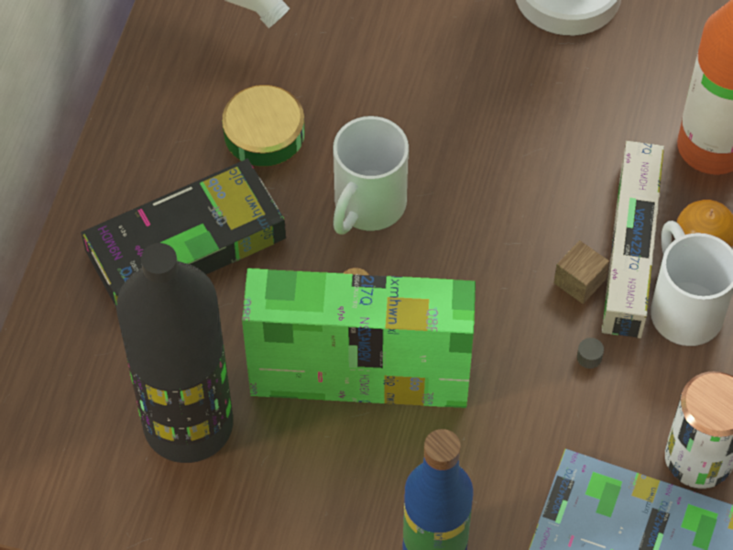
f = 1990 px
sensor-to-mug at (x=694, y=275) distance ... 2.0 meters.
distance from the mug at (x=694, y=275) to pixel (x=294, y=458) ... 0.4 meters.
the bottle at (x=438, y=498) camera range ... 1.7 meters.
